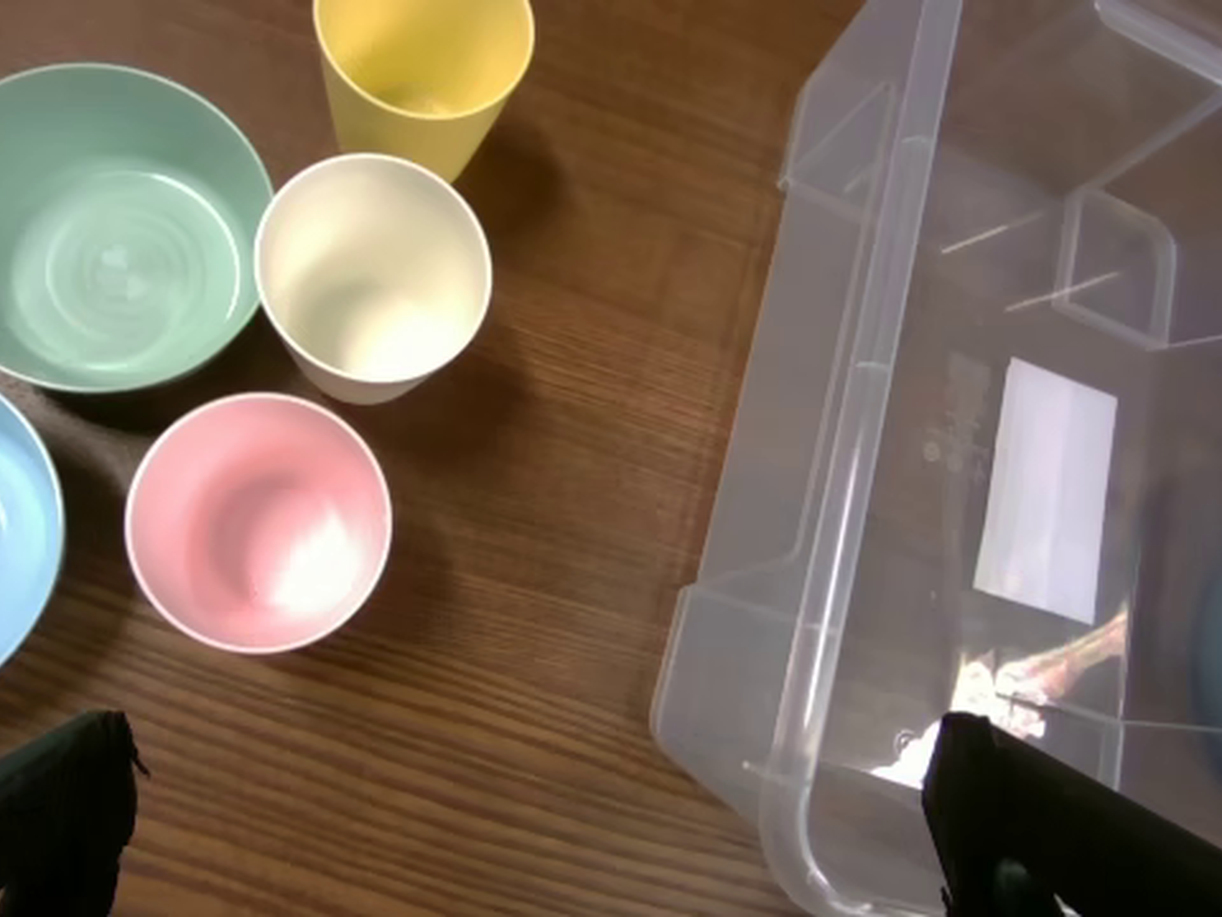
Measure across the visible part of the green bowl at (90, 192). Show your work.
Real size ≈ 11.7 cm
Edges: (62, 387), (105, 64)
Size in pixels = √((105 − 62)² + (387 − 64)²) = 326 px
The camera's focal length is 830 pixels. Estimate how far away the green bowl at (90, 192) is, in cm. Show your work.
Depth = focal length × real size / size in pixels = 830 × 11.7 / 326 = 29.8 cm
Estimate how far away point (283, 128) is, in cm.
35.3
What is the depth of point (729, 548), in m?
0.324
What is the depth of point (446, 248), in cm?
29.8
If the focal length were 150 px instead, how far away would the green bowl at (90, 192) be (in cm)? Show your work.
Depth = focal length × real size / size in pixels = 150 × 11.7 / 326 = 5.4 cm
